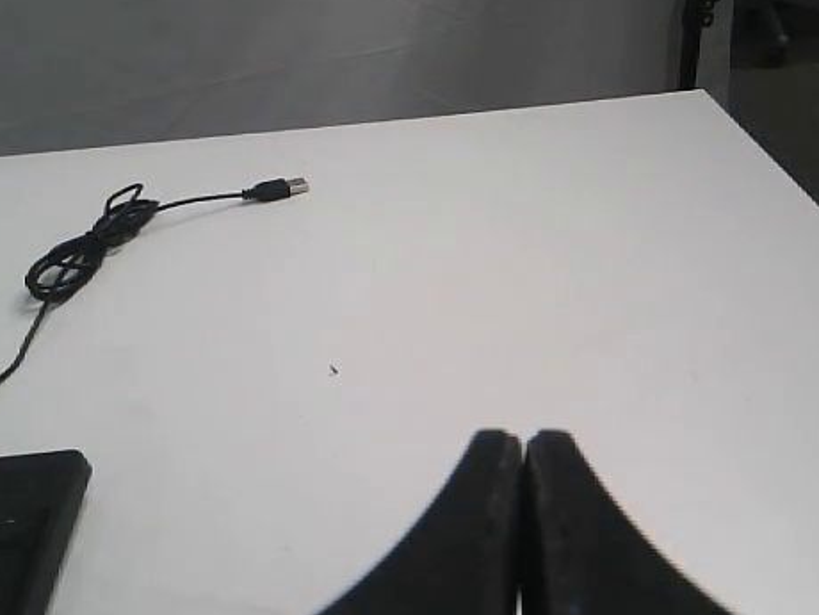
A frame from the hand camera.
How far apart are the jaw tips and the keyboard near (8, 507) (cm)? Number only.
28.1
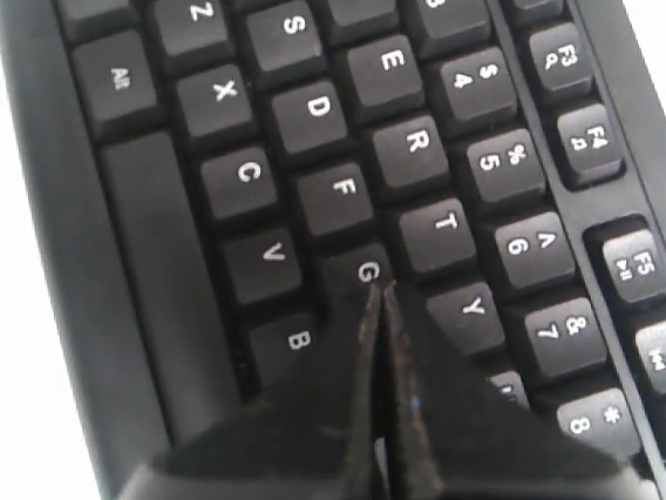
How far apart are the jaw tips and the keyboard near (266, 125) (cm)? Number only.
5.7
